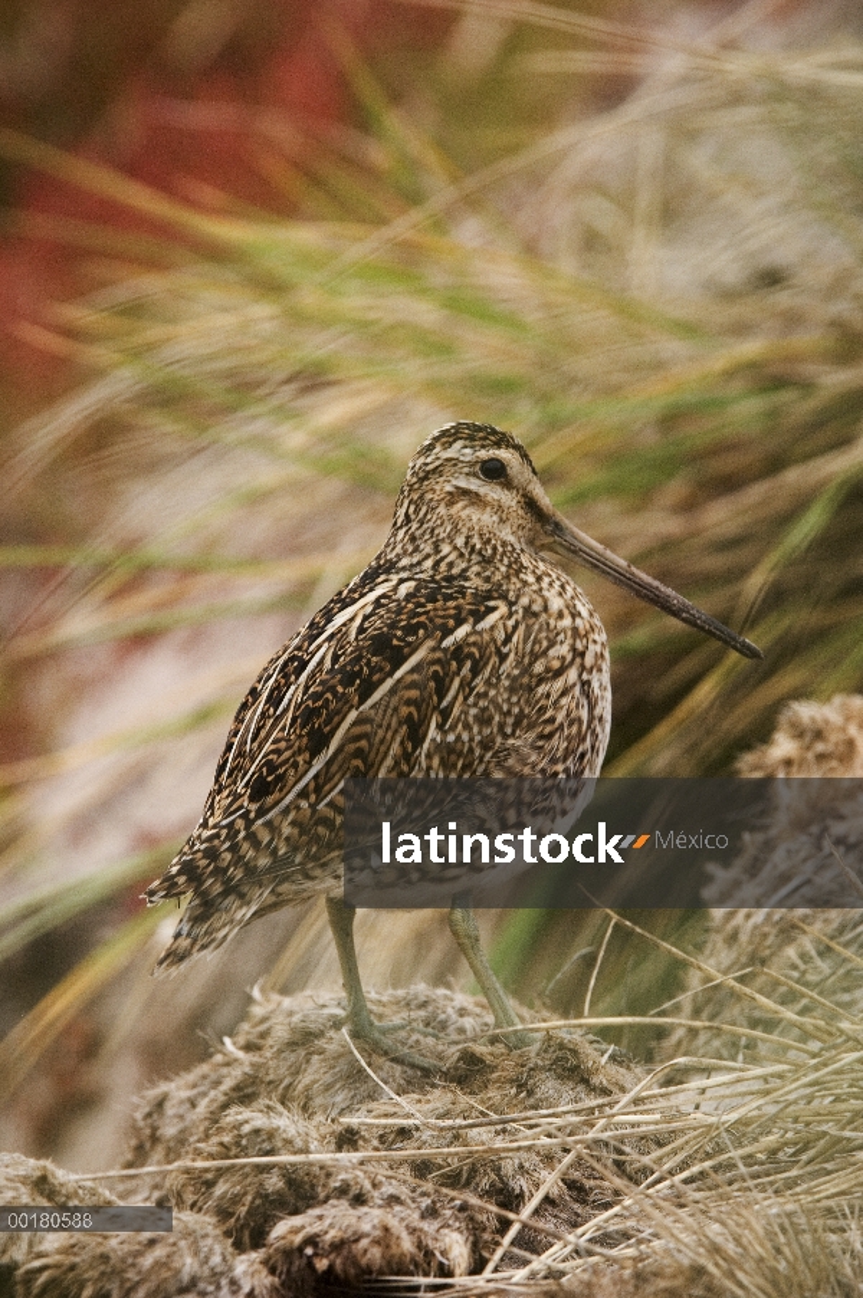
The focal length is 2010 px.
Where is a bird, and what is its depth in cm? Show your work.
Pixel: (414, 697)
Endpoints: (173, 968), (558, 513)
Size in the image = √((558 - 173)² + (968 - 513)²) = 596 px
Actual size ≈ 15.5 cm
Distance from the camera = focal length · actual size / size in the image = 2010 · 15.5 / 596 = 52.3 cm
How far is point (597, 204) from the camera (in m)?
0.702
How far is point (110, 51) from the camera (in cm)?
70.0
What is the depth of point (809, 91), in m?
0.628
